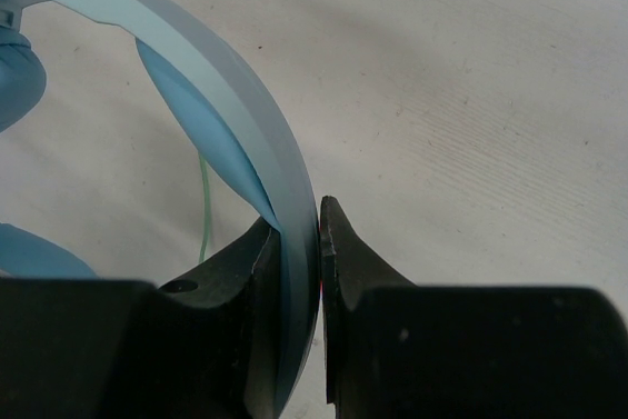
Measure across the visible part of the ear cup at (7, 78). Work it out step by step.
Physical size ≈ 2.9 cm
Endpoints: (7, 28), (7, 127)
Apparent size = 127 - 28 = 99 px
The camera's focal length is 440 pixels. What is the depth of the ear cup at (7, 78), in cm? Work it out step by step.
Distance from the camera = focal length * physical size / apparent size = 440 * 2.9 / 99 = 12.9 cm
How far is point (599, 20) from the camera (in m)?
0.289
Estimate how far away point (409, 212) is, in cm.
31.1
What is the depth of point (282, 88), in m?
0.343
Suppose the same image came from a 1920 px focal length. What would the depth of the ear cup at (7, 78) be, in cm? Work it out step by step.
Distance from the camera = focal length * physical size / apparent size = 1920 * 2.9 / 99 = 56.2 cm
